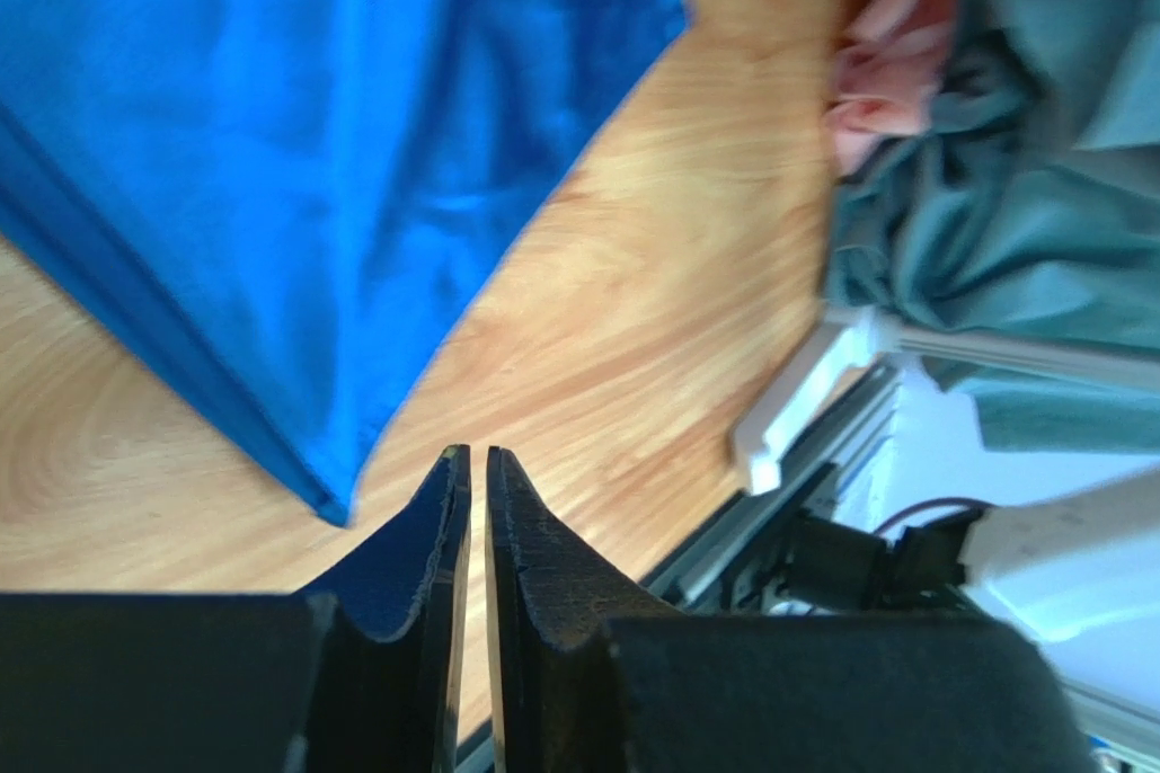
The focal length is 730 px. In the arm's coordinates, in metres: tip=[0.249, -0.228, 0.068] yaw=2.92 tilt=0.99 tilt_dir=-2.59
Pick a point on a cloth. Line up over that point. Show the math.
Cloth: pixel (263, 143)
Where the gripper would land: (297, 404)
Offset right in the image ≈ -0.007 m
Offset up in the image ≈ 0.065 m
Image right, in the arm's axes = (cos(yaw), sin(yaw)) = (cos(2.92), sin(2.92)) = (-0.976, 0.220)
Image up, in the arm's axes = (-sin(yaw), cos(yaw)) = (-0.220, -0.976)
Move = offset right · image right + offset up · image up = -0.007 · (-0.976, 0.220) + 0.065 · (-0.220, -0.976) = (-0.007, -0.065) m
Goal = tip + move = (0.249, -0.228) + (-0.007, -0.065) = (0.242, -0.293) m
Distance to move = √((-0.007)² + (-0.065)²) = 0.065 m
Lined up before the move (within 0.02 m)? 0.065 ≥ 0.02, so no
